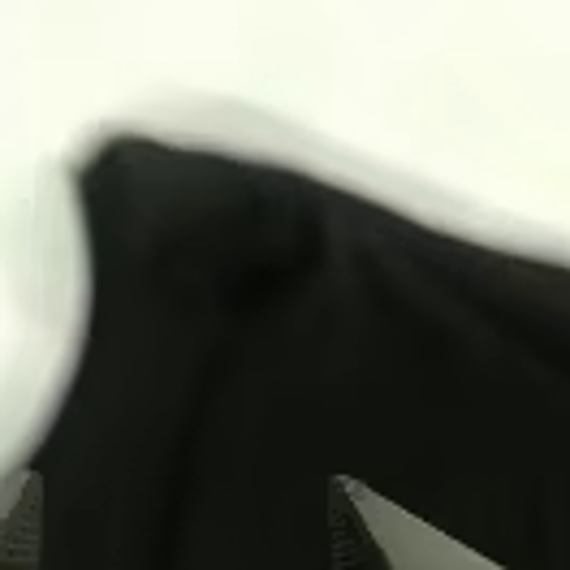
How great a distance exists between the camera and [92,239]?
35.1 centimetres

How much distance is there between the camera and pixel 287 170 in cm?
38.0

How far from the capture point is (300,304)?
0.382 metres

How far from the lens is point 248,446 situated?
14.62 inches

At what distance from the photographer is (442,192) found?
409 mm

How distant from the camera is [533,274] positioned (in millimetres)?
423

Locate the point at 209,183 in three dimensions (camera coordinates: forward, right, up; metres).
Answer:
(0.369, -0.027, 0.036)

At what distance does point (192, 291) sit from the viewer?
1.198 feet

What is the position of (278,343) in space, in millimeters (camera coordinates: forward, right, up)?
(378, -2, -21)

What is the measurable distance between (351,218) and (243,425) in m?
0.087

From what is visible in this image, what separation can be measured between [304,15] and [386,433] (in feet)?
0.518

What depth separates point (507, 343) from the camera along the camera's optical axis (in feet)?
1.375

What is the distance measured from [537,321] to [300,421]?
111 millimetres

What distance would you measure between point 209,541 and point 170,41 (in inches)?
6.97

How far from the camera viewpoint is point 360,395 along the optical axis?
0.390 meters

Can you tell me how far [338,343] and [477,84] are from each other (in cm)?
11.7

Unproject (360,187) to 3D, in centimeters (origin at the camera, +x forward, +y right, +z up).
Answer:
(39.5, 2.8, 3.6)
